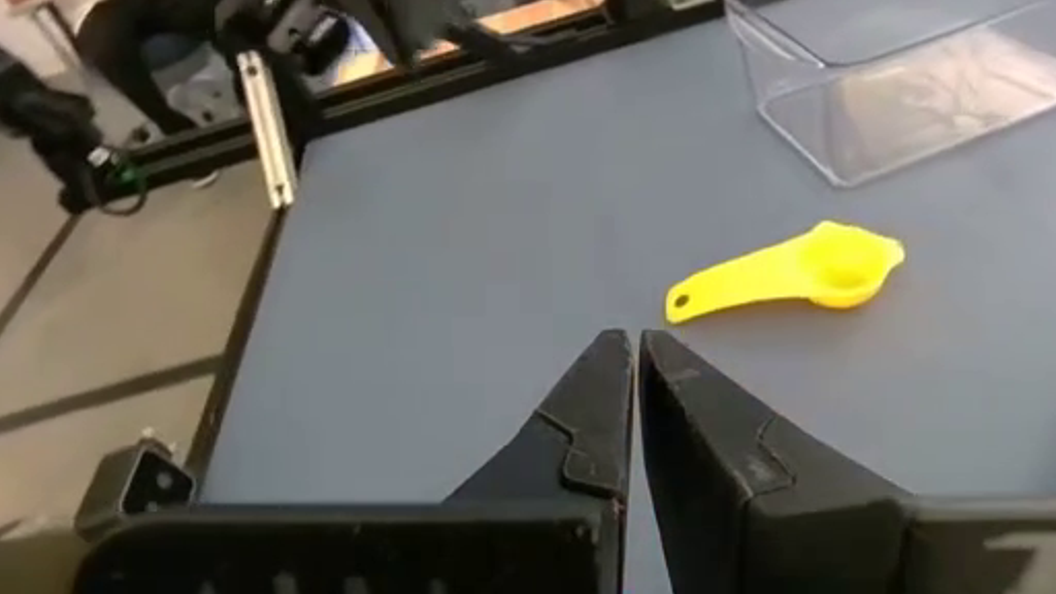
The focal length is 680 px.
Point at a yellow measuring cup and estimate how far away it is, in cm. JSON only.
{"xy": [826, 267], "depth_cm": 37.8}
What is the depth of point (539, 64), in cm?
72.6
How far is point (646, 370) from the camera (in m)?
0.092
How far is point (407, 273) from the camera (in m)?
0.513
